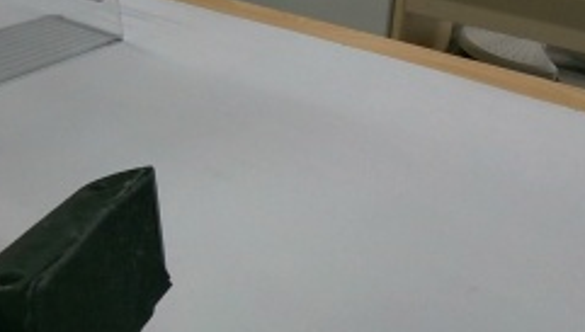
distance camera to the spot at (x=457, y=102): 38.4 centimeters
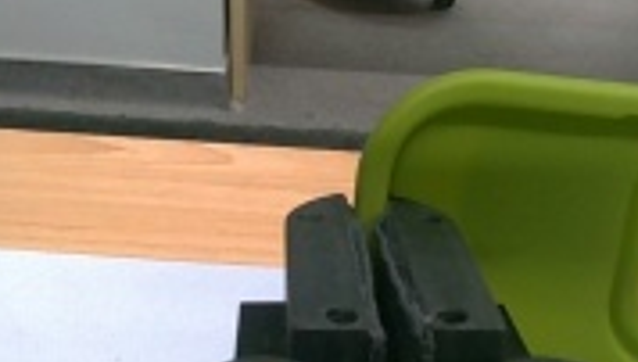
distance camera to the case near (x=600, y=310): 13.3 centimeters
